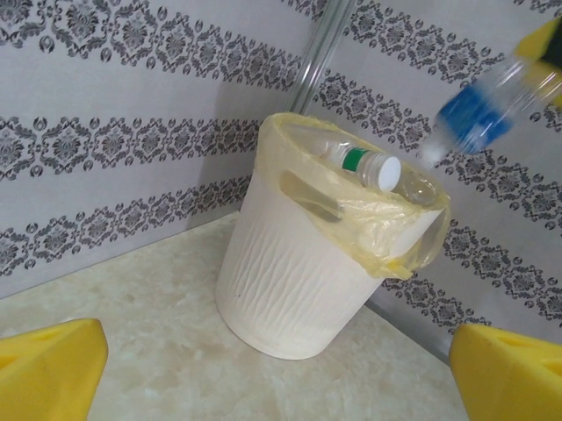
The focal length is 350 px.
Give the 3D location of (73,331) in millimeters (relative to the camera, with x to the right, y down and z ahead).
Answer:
(-48, 28, 81)

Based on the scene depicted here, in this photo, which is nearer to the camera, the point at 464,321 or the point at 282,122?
the point at 282,122

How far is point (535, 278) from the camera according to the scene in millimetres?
590

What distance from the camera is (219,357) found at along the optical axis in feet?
1.562

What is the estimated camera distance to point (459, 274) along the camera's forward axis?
65.2cm

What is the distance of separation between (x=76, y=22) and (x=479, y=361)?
40.2 cm

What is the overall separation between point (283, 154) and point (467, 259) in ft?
1.485

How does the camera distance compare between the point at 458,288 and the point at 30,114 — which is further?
the point at 458,288

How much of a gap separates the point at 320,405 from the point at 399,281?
13.17 inches

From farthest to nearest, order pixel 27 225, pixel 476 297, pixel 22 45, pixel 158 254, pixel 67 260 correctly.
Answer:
1. pixel 476 297
2. pixel 158 254
3. pixel 67 260
4. pixel 27 225
5. pixel 22 45

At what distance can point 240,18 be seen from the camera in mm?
487

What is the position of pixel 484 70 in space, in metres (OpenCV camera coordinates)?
(0.344, -0.235, 0.561)

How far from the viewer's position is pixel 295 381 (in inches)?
19.35

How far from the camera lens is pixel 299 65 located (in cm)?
68.2

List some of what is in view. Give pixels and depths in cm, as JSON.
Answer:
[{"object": "blue-labelled bottle", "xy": [481, 111], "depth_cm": 35.3}, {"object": "bin", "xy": [290, 281], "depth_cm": 43.9}]

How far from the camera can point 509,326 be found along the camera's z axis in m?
0.629

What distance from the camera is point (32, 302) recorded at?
434 millimetres

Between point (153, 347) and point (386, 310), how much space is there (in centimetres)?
49.2
